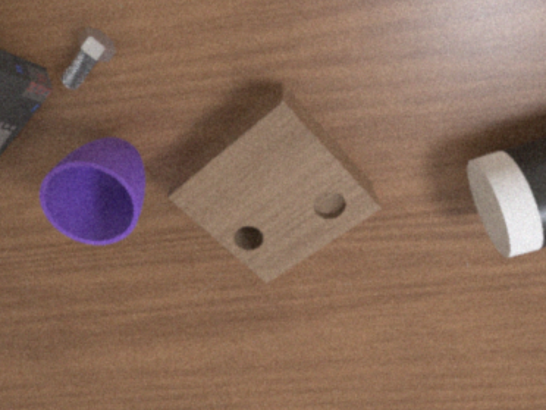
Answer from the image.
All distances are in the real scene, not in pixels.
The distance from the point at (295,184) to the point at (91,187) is 11.9 centimeters.
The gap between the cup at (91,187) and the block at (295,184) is 1.2 centimeters.
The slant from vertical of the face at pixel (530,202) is 57°.
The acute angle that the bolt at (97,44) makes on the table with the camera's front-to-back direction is 45°.
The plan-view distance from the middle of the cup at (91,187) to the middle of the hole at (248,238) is 8.6 centimeters.
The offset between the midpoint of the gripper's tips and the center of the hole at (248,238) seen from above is 4.6 centimeters.
